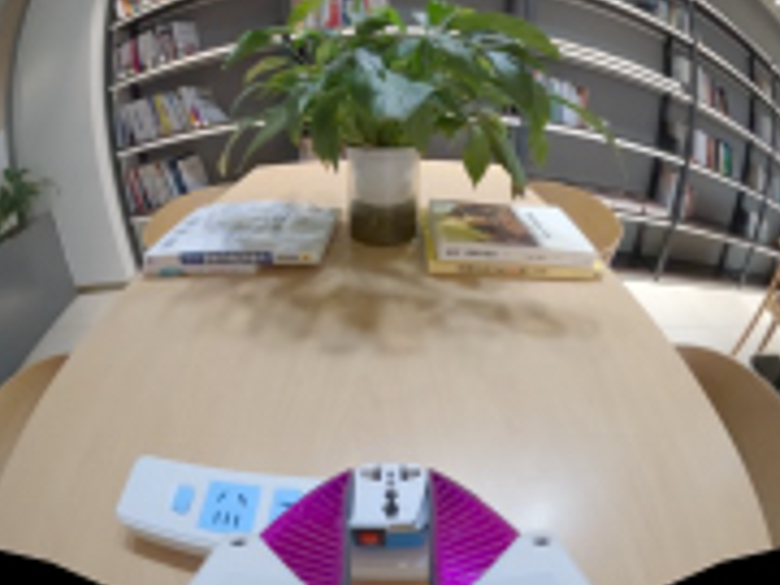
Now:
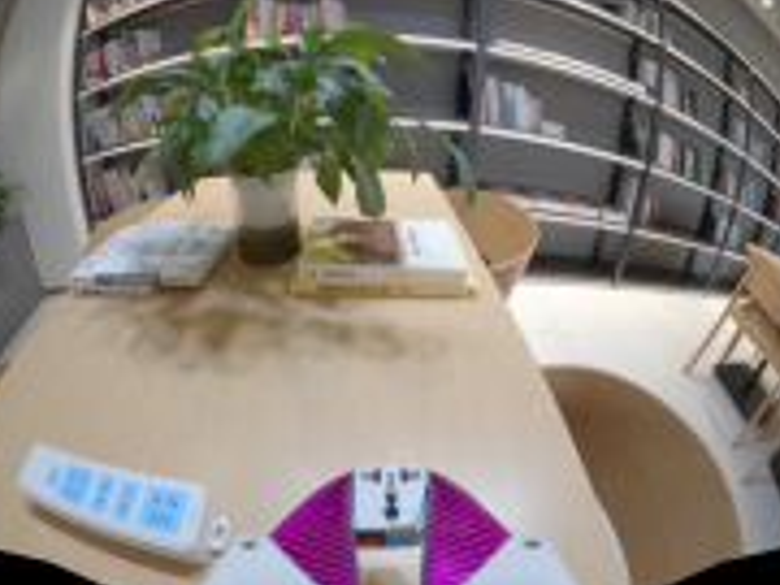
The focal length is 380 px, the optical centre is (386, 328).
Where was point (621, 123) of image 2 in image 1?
[659, 119]
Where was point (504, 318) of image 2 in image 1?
[629, 300]
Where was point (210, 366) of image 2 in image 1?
[366, 347]
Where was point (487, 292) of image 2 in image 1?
[607, 276]
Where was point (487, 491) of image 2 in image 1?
[670, 453]
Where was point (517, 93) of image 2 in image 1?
[563, 89]
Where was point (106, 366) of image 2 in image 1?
[219, 353]
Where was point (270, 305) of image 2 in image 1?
[410, 284]
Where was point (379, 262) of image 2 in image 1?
[517, 243]
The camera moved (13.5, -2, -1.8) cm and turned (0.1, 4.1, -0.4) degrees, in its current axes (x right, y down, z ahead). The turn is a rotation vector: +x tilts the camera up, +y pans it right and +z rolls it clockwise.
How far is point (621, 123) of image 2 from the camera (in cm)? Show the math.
Match in image 1: (659, 119)
Lens distortion: too large to triangulate
Depth by eye ≈ 172.4 cm
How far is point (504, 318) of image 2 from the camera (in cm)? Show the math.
Match in image 1: (629, 300)
Lens distortion: too large to triangulate
Depth by eye ≈ 44.4 cm
